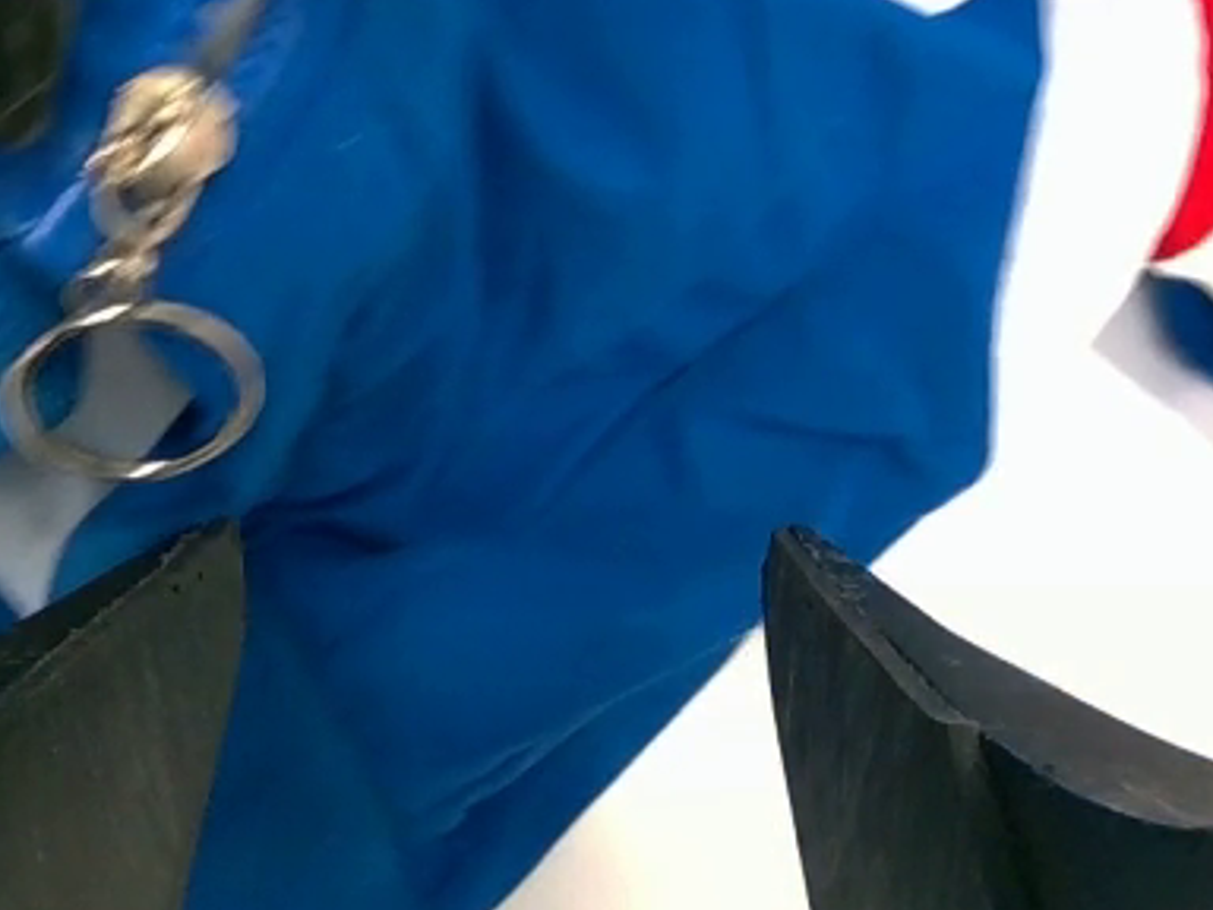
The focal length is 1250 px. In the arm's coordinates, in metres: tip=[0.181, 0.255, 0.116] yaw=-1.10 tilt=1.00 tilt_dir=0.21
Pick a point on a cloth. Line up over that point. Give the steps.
Cloth: pixel (627, 263)
Going straight down, the gripper lands at: (359, 539)
Offset right in the picture ≈ 0.044 m
Offset up in the picture ≈ 0.048 m
Picture right, in the arm's axes = (cos(yaw), sin(yaw)) = (cos(-1.10), sin(-1.10)) = (0.454, -0.891)
Picture up, in the arm's axes = (-sin(yaw), cos(yaw)) = (0.891, 0.454)
Move = offset right × picture right + offset up × picture up = 0.044 × (0.454, -0.891) + 0.048 × (0.891, 0.454) = (0.063, -0.017) m
Target = tip + move = (0.181, 0.255) + (0.063, -0.017) = (0.244, 0.238) m
Distance to move = √(0.063² + (-0.017)²) = 0.065 m
Lined up before the move (within 0.02 m)? 0.065 ≥ 0.02, so no
